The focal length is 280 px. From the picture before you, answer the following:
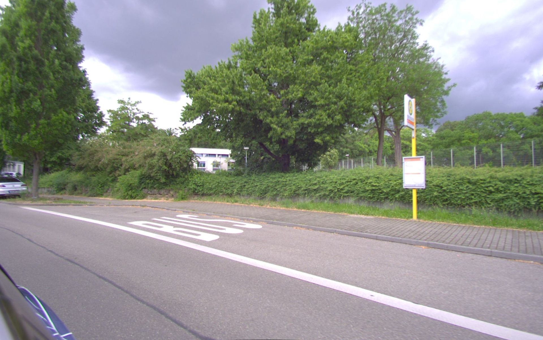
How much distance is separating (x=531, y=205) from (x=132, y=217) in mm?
11806

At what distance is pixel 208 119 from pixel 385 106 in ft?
38.6

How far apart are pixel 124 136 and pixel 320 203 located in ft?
186

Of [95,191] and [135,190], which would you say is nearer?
[135,190]

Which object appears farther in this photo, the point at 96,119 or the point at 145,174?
the point at 96,119

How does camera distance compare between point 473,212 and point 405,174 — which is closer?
point 473,212

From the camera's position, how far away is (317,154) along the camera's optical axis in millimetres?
15340

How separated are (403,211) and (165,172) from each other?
476 inches

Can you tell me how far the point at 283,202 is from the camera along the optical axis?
38.8 feet

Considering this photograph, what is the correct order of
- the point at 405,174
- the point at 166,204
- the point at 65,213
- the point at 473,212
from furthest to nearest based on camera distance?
the point at 166,204 → the point at 65,213 → the point at 405,174 → the point at 473,212

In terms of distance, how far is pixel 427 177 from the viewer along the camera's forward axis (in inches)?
309

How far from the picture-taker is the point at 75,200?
16.1 meters

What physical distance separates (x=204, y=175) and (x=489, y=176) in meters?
12.8

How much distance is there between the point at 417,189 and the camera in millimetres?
9178

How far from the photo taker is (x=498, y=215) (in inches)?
285

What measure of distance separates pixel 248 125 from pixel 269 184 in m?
3.87

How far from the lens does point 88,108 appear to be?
92.4ft

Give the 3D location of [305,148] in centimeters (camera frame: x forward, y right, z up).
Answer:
(1540, 209, 112)

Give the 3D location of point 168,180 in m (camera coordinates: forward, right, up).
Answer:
(15.45, -5.39, -0.62)

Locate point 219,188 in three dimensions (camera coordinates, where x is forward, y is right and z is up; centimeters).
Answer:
(1489, -250, -98)

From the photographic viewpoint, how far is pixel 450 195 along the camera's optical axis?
8.47 meters

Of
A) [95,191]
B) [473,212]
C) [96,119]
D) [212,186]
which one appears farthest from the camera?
[96,119]

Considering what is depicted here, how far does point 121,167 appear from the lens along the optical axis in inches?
680
